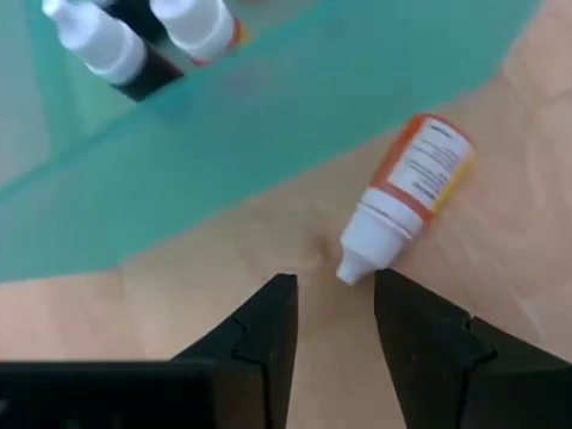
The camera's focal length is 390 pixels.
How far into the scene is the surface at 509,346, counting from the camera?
6.1 cm

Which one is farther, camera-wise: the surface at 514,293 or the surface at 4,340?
the surface at 4,340

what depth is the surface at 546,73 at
9.9 cm

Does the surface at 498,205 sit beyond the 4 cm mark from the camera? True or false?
true

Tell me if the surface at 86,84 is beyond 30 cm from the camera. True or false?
false

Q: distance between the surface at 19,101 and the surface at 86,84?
4.0 cm

